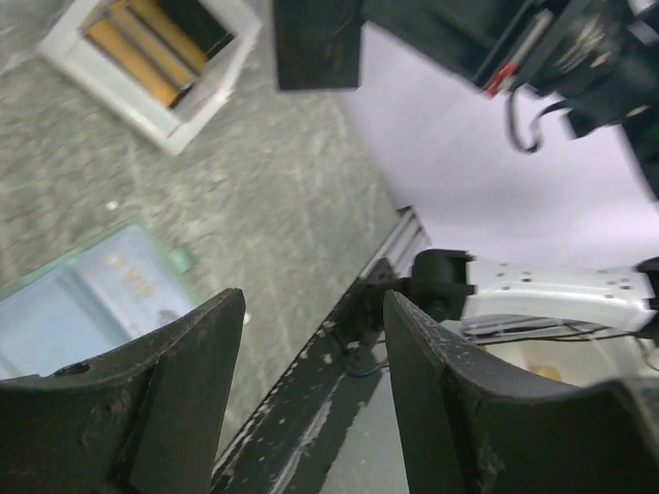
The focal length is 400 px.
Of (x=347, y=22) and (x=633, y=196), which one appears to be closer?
(x=347, y=22)

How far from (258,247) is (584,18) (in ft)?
1.102

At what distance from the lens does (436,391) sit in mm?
83

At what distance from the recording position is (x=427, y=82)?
0.685m

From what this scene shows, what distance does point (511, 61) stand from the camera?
23.1cm

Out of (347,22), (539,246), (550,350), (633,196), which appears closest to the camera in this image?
(347,22)

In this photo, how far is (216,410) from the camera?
11.5 cm

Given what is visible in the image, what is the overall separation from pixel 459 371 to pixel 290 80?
222 millimetres

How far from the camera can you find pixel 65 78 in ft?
1.062

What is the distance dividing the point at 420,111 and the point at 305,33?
51.9cm

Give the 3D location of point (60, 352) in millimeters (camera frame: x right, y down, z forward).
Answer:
(-178, 68, 264)

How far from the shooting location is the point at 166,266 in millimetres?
343

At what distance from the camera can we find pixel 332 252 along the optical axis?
55.3 centimetres

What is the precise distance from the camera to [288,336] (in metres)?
0.443

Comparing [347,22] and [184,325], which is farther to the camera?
[347,22]

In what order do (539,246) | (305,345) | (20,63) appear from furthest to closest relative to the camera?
(539,246) > (305,345) > (20,63)

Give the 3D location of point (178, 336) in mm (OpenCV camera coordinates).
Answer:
(-35, 20, 94)

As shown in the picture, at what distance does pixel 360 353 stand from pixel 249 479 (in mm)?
214

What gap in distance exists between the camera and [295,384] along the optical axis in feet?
1.405

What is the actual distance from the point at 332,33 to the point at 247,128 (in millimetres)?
268

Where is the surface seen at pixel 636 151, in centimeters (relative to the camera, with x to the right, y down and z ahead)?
(21.7, -6.9, 28.1)

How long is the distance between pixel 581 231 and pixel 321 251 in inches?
18.56
